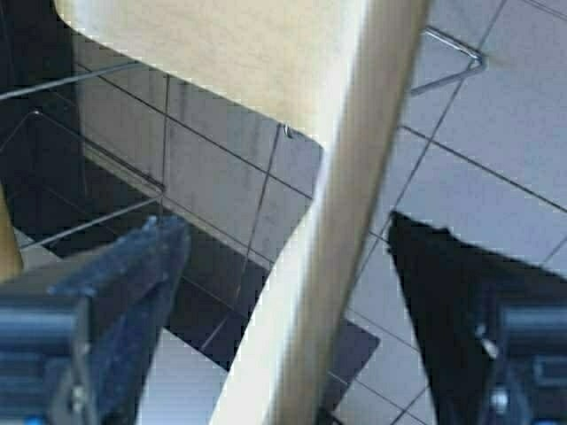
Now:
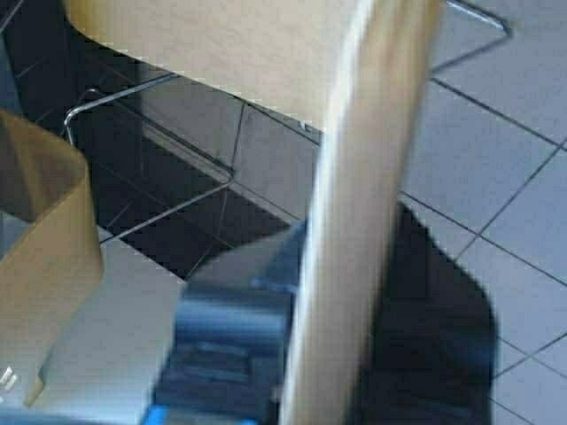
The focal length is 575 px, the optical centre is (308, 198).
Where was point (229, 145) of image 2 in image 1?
[157, 159]
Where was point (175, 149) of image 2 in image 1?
[111, 166]
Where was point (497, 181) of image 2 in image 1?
[395, 183]
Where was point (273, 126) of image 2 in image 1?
[194, 137]
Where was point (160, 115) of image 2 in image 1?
[96, 132]
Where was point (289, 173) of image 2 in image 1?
[212, 185]
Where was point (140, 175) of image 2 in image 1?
[81, 196]
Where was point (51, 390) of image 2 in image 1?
out of view
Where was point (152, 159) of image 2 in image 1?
[91, 179]
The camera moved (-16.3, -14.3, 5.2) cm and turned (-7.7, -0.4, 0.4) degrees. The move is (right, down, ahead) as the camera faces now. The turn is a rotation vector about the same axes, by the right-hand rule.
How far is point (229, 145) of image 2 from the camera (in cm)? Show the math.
Same point in image 1: (157, 159)
Lens distortion: small
Corrected for the turn = (157, 159) rotated by (7.7, 0.4, -0.4) degrees = (158, 81)
Parallax in x = 158 − 229 = -71 px
Pixels from centre = 158 − 308 = -150 px
Depth = (focal length × move right − pixels from centre × move ahead) ÷ parallax = (575 × (-16.3) − (-150) × 5.2) ÷ (-71) = (-9372.5 − (-780)) ÷ (-71) = -8592.5 ÷ (-71) = 121.0 cm
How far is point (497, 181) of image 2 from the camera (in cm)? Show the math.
Same point in image 1: (395, 183)
Lens distortion: small
Corrected for the turn = (395, 183) rotated by (7.7, 0.4, -0.4) degrees = (400, 104)
Parallax in x = 400 − 497 = -97 px
Pixels from centre = 400 − 308 = 92 px
Depth = (focal length × move right − pixels from centre × move ahead) ÷ parallax = (575 × (-16.3) − 92 × 5.2) ÷ (-97) = (-9372.5 − 478.4) ÷ (-97) = -9850.9 ÷ (-97) = 101.6 cm
